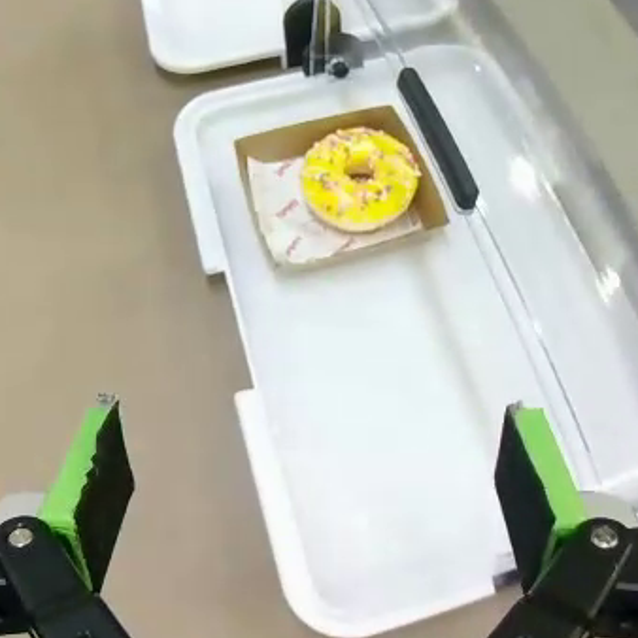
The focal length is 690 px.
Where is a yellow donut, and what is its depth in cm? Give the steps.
Position in the image: (359, 172)
Edges: (302, 179), (418, 179)
Span in pixels = 418 - 302 = 116 px
True span ≈ 9.2 cm
Depth = focal length × true span / span in pixels = 690 × 9.2 / 116 = 54.7 cm
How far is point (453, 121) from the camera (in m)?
0.39
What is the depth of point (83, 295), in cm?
53.6
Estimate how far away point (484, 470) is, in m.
0.43
